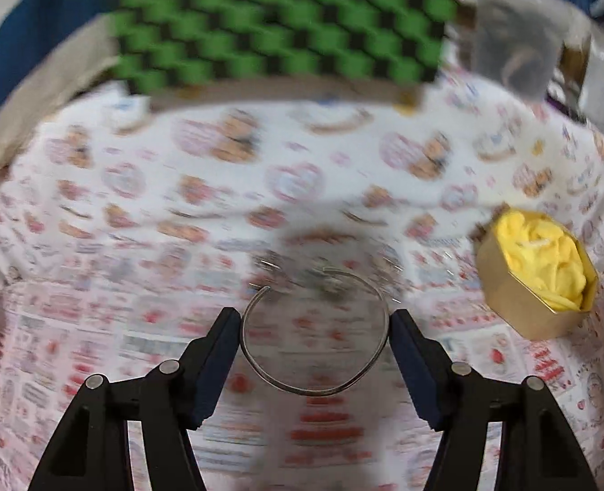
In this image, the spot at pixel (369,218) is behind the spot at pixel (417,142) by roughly 1.7 inches.
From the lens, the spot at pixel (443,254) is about 8.5 inches away.
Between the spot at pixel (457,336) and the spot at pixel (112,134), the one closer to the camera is the spot at pixel (112,134).
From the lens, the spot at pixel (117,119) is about 4.9 inches away.
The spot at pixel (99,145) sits 5.3 inches from the camera.
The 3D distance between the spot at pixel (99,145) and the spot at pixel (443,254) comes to 10.9 inches.
